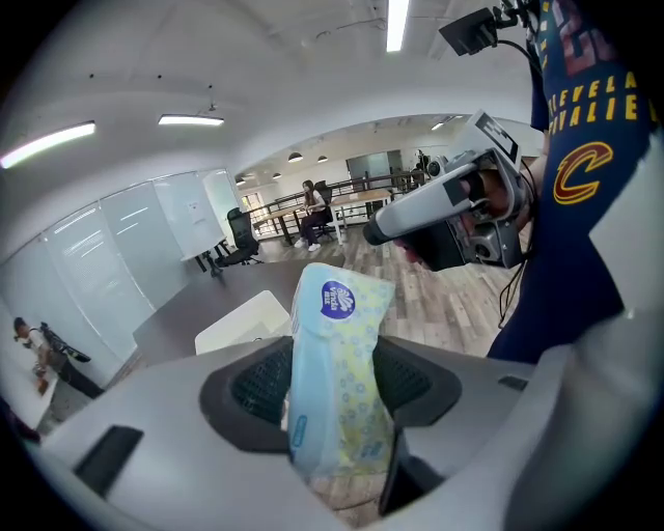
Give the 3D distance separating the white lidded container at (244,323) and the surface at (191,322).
Roughly 0.49m.
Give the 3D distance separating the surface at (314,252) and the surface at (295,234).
Roughly 1.36m.
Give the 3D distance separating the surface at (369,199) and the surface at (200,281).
Roughly 2.22m.
